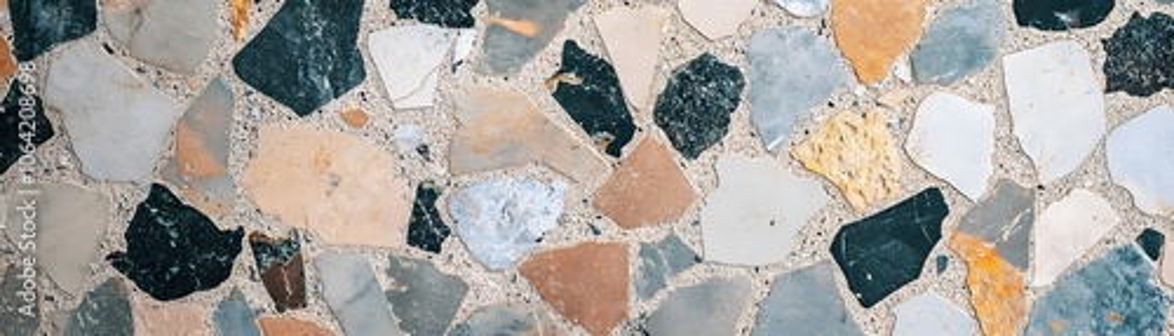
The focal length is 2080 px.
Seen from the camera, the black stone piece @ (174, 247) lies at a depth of 67.5 cm.
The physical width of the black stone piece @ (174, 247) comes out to 3.7 cm.
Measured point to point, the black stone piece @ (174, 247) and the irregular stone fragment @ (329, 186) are 5.7 cm apart.
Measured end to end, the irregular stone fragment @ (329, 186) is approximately 5.2 cm.
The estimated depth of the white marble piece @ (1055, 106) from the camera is 65.7 cm.
